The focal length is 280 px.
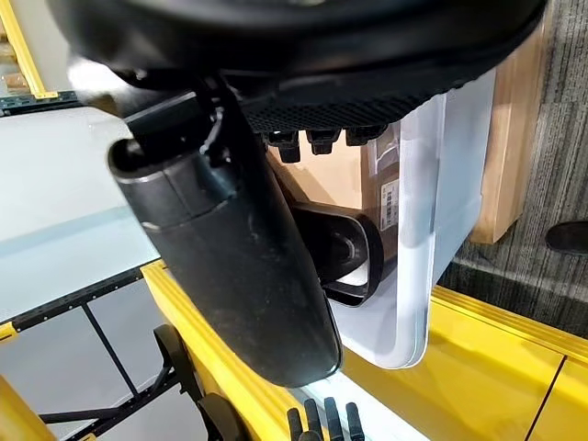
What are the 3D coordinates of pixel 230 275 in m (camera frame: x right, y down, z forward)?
(-0.016, 0.011, 0.068)

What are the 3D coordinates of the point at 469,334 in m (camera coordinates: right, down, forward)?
(0.349, 0.211, 0.551)

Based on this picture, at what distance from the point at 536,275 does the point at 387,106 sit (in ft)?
2.57

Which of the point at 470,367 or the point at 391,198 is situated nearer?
the point at 391,198

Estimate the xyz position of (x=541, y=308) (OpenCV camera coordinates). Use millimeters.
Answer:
(573, 185, 641)

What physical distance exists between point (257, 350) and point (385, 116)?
0.07 metres

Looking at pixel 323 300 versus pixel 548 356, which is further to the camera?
pixel 548 356

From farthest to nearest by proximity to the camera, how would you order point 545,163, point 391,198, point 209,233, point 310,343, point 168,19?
1. point 545,163
2. point 391,198
3. point 310,343
4. point 209,233
5. point 168,19

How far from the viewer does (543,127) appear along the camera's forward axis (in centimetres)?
53.1

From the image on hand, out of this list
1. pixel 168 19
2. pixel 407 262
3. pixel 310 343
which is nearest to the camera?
pixel 168 19

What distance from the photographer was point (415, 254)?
0.24 m

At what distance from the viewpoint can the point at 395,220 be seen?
41.9cm

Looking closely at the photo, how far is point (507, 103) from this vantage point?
42.6cm

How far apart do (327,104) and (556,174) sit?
700 millimetres

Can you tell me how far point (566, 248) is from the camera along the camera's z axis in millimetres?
552

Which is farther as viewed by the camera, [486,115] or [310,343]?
[486,115]

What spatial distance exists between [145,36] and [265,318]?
6.5cm

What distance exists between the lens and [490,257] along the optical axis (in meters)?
0.69

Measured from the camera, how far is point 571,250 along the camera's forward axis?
54.7 centimetres

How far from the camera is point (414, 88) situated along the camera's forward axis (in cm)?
5.5

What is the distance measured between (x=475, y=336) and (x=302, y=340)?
0.61 meters

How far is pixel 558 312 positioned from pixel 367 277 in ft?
1.83

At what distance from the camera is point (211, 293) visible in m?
0.07
